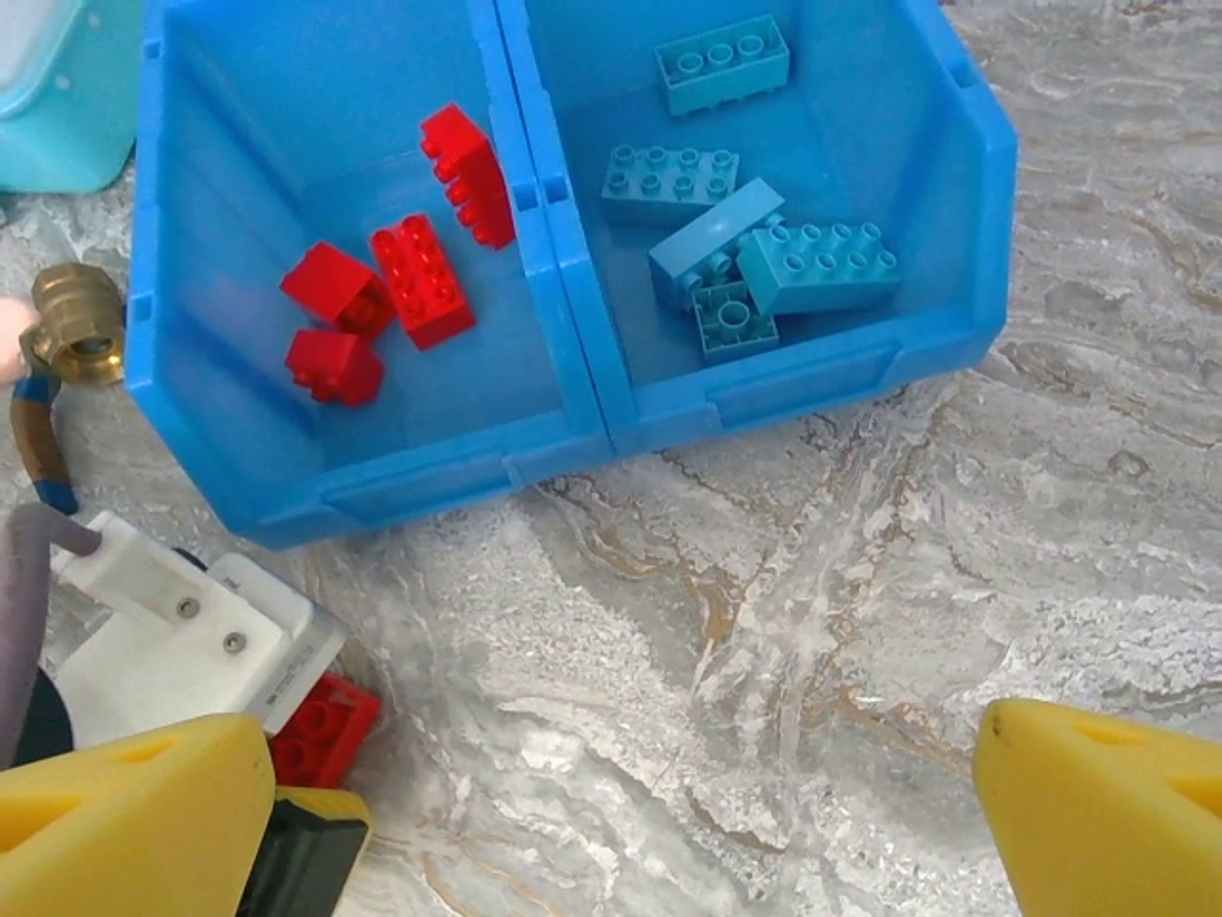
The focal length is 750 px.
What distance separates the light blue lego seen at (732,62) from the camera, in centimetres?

38.6 cm

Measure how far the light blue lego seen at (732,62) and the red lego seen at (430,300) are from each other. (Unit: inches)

7.9 in

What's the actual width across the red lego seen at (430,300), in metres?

0.031 m

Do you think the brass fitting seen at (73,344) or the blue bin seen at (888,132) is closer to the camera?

the blue bin

